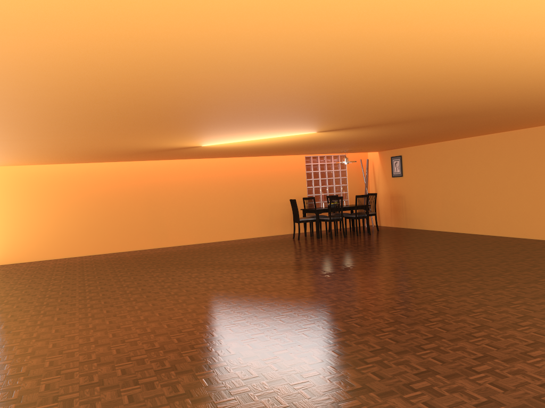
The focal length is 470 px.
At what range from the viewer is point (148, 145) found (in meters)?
6.19

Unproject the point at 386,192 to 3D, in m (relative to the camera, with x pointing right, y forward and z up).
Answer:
(2.57, 10.69, 0.26)

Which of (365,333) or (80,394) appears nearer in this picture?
(80,394)

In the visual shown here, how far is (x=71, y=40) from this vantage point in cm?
192

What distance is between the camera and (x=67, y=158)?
7.31m

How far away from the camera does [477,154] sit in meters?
8.19

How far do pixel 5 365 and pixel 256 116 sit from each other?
2.71 meters

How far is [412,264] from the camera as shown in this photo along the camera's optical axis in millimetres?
5807

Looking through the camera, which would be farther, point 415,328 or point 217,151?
point 217,151

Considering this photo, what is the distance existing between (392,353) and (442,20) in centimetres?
192

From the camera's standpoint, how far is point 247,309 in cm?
416

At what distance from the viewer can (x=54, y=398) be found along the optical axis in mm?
2553

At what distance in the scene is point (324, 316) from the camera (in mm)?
3799

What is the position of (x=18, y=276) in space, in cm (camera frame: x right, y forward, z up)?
(-371, 691, -106)

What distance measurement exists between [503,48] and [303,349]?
6.94 feet

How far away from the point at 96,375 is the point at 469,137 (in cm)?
745

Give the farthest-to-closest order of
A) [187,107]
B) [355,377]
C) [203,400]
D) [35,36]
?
[187,107] → [355,377] → [203,400] → [35,36]

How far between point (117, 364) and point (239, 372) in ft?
2.76

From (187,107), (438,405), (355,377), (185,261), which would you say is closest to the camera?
(438,405)

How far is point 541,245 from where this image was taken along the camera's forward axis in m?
6.67

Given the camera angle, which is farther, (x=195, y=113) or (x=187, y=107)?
(x=195, y=113)

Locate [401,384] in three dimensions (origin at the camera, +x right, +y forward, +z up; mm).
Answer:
(668, 2452, -939)

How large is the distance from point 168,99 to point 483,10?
2055mm
